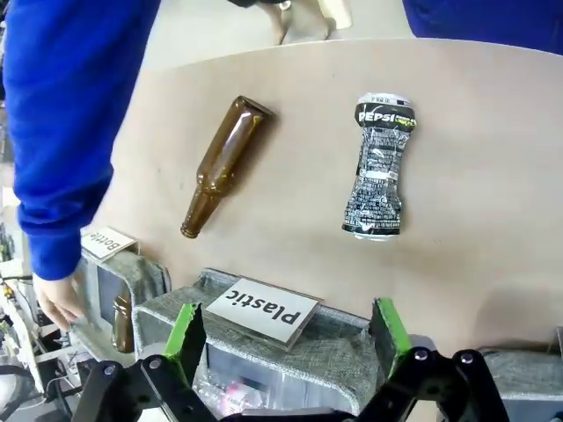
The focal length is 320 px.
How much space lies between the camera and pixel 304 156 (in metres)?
0.357

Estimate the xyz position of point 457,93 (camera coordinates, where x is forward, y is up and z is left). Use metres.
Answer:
(0.266, 0.124, -0.176)

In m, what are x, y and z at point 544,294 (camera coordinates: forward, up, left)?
(0.230, -0.077, -0.261)

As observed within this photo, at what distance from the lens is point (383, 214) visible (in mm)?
269

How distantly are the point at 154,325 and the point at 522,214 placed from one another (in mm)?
453

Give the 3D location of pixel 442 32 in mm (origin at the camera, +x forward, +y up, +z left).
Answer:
(270, 200, -174)

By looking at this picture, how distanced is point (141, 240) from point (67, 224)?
0.254 m

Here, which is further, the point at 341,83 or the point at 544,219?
the point at 341,83

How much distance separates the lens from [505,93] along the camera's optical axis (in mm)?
241

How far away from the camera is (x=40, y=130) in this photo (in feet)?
0.694

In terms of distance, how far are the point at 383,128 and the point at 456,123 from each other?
0.269ft

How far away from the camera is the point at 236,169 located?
1.242 feet

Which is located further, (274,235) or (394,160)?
(274,235)

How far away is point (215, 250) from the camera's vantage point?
0.435 metres

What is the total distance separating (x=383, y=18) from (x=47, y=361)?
3012mm

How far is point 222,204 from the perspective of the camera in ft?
1.391

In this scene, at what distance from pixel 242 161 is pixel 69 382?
2794 mm

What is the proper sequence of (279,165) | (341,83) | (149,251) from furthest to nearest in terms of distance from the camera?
(149,251) → (279,165) → (341,83)

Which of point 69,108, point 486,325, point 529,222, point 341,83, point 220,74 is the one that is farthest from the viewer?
point 220,74

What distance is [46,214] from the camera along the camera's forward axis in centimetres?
26.0

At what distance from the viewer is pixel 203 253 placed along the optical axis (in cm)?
44.9

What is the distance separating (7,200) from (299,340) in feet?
6.823
